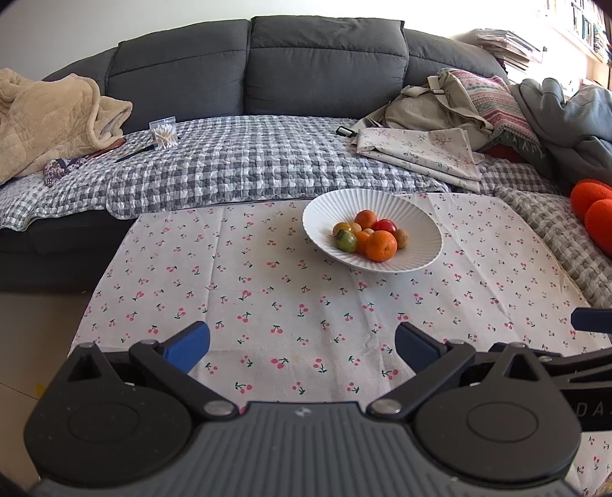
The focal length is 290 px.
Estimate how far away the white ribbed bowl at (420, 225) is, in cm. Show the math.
Physical size ≈ 21.5 cm
Edge pixels: (301, 217), (442, 244)
Size in the image = √((442 − 301)² + (244 − 217)²) = 144 px
Distance from the camera = focal length × physical size ÷ size in the image = 290 × 21.5 ÷ 144 = 43.3 cm
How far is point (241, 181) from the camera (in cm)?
53.0
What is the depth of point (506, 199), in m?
0.54
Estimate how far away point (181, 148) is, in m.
0.62
